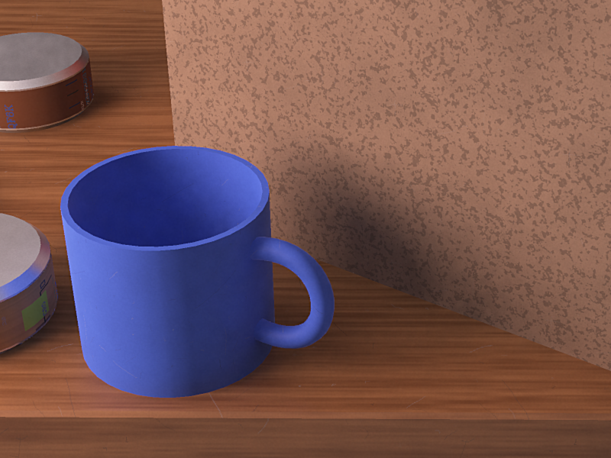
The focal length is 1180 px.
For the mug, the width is 10.5 cm.
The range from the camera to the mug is 48.8 cm.
